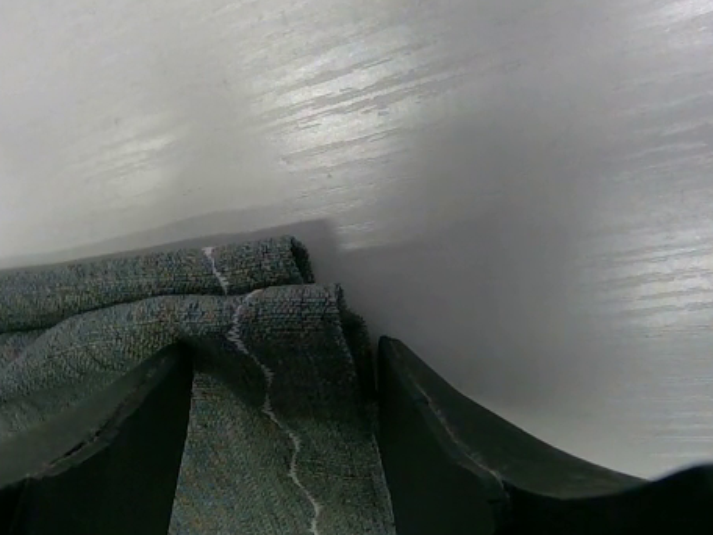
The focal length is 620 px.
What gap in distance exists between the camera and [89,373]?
0.154 metres

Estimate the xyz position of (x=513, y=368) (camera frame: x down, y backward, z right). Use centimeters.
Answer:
(2.2, -14.1, 3.5)

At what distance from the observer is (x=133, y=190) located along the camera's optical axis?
6.11 inches

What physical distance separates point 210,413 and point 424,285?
65 mm

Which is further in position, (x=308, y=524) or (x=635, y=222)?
(x=308, y=524)

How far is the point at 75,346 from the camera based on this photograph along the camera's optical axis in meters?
0.151

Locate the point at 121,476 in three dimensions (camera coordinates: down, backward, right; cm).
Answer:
(3.0, -8.5, -3.4)

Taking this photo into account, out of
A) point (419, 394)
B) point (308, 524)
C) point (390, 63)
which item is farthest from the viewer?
point (308, 524)

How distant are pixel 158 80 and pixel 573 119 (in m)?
0.092

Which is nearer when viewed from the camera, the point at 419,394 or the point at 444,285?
the point at 419,394

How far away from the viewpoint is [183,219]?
0.504 ft

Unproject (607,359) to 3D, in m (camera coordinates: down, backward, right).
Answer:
(0.019, -0.134, 0.053)

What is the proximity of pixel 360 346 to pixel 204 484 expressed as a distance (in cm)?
6.5

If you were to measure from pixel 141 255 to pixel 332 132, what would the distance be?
5.9 centimetres

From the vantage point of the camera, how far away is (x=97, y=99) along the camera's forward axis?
0.491ft

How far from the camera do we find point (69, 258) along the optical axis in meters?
0.169

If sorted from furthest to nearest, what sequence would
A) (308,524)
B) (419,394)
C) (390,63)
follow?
(308,524)
(390,63)
(419,394)

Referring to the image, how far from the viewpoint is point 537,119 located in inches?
4.85

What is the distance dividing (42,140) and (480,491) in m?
0.147

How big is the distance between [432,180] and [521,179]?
0.018 metres

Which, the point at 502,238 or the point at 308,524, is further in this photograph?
the point at 308,524

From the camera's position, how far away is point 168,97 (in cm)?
14.4

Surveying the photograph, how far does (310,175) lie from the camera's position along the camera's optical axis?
14.0cm
